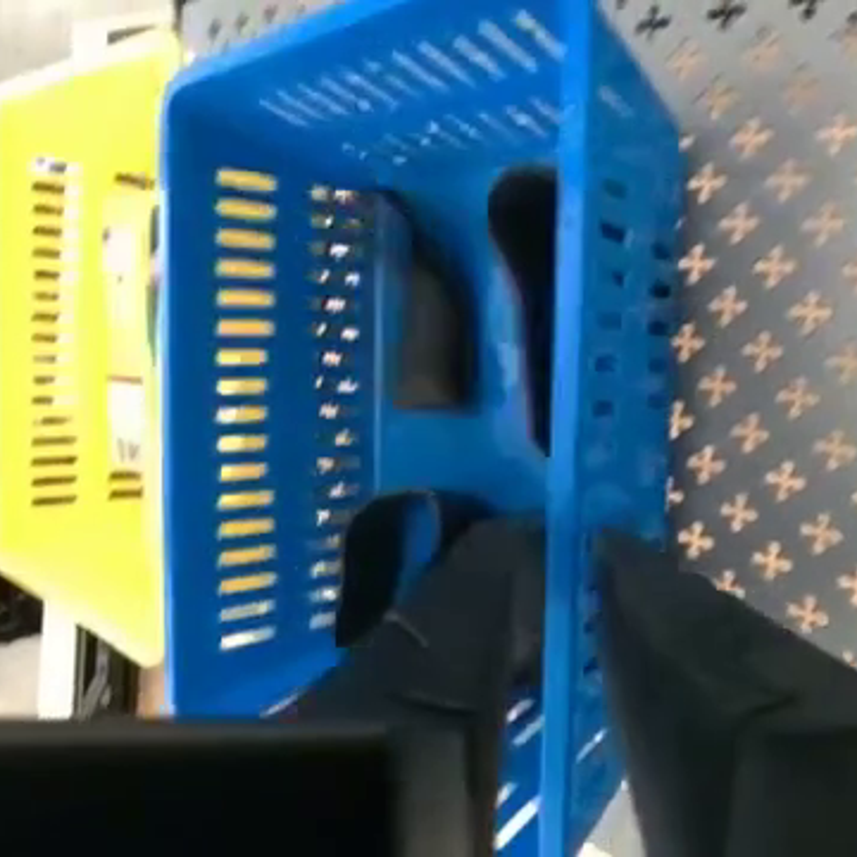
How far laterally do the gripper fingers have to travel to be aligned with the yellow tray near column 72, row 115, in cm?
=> Left: 13.8 centimeters.
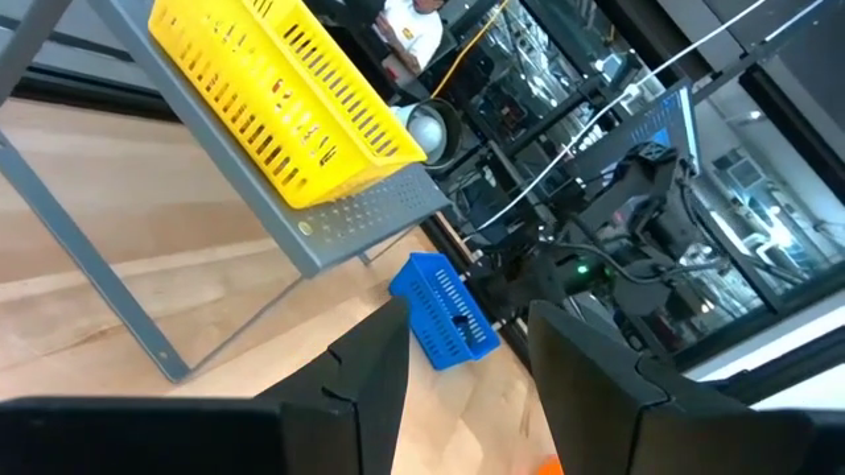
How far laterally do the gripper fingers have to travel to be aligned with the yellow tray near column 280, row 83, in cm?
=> Left: 8.2 centimeters.
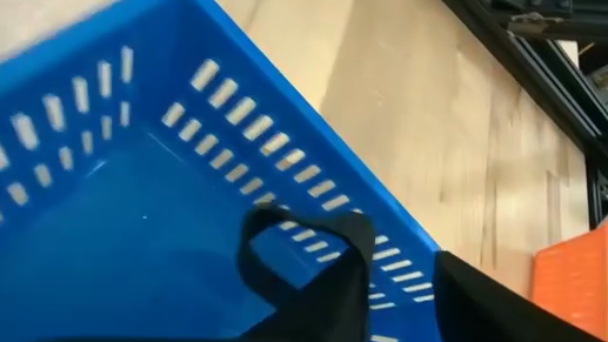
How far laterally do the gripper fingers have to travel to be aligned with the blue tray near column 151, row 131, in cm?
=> Left: 10.5 centimeters.
